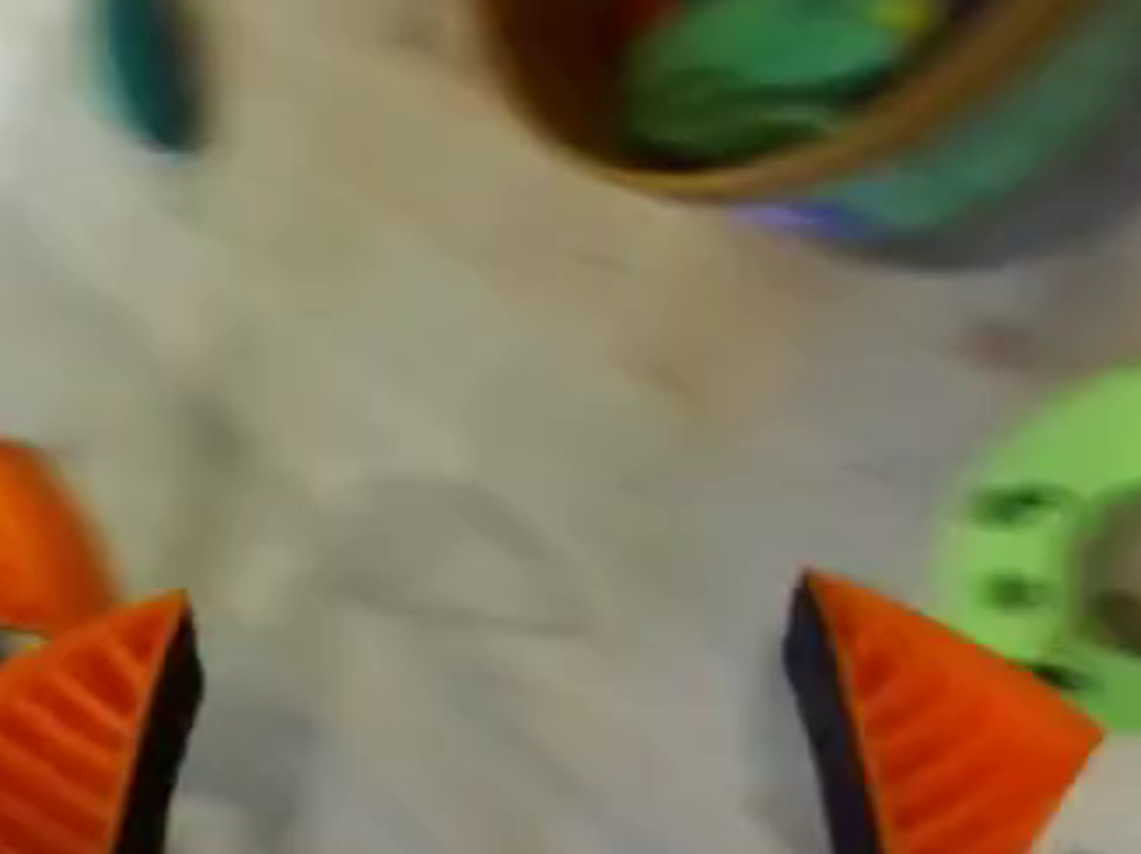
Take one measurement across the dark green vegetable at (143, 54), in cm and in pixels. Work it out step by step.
Physical span ≈ 3.9 cm
Edges: (92, 65), (192, 45)
Span in pixels = √((192 - 92)² + (65 - 45)²) = 102 px
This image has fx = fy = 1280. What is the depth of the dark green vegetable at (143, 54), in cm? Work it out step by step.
Depth = focal length × physical span / span in pixels = 1280 × 3.9 / 102 = 48.9 cm
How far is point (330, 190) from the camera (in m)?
0.44
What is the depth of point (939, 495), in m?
0.31
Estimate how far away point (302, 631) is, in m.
0.44
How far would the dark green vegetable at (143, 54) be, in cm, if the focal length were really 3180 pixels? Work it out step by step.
Depth = focal length × physical span / span in pixels = 3180 × 3.9 / 102 = 121.6 cm
